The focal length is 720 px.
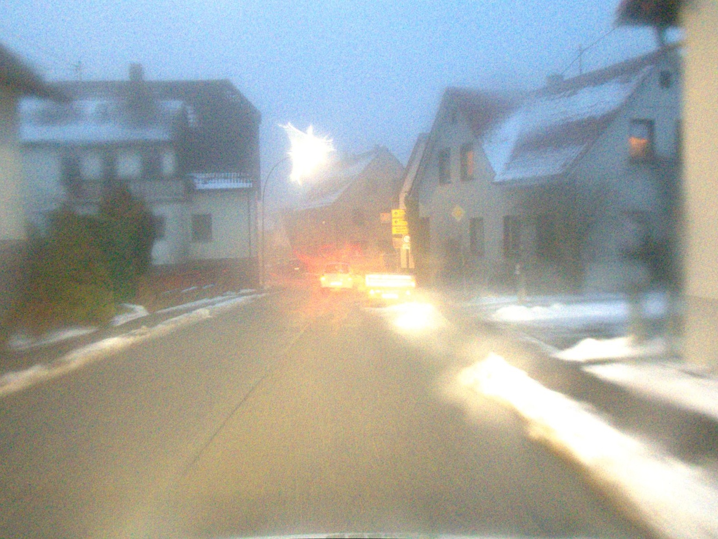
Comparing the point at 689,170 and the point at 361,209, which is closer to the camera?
the point at 689,170

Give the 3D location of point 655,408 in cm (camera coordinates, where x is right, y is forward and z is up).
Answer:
(297, 732, -132)

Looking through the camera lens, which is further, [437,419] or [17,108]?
[17,108]

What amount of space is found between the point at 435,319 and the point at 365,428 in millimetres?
10099

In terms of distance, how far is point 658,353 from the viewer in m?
11.0

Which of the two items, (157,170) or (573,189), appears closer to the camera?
(573,189)

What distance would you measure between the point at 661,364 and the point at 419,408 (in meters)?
3.89

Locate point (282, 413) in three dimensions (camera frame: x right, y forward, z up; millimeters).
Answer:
(-776, 7330, -1386)

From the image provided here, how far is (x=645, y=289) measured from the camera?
11.3 meters

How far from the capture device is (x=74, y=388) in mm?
8588

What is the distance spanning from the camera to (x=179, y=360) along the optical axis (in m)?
10.9

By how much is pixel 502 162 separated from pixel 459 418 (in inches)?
872

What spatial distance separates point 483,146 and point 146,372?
21457 millimetres

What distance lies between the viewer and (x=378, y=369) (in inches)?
408

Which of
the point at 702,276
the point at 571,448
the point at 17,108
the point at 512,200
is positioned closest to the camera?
the point at 571,448

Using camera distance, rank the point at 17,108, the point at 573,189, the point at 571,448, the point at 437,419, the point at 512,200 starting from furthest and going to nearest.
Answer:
the point at 512,200
the point at 573,189
the point at 17,108
the point at 437,419
the point at 571,448

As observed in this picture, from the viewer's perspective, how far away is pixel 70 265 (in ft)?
48.1

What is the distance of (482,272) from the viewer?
2974cm

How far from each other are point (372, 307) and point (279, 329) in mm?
8857

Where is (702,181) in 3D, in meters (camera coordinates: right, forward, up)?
(4.29, 9.12, 1.05)

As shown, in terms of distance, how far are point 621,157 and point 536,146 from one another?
11.7 feet

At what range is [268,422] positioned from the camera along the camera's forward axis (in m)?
6.86

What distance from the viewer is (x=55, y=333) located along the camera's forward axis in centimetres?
1366
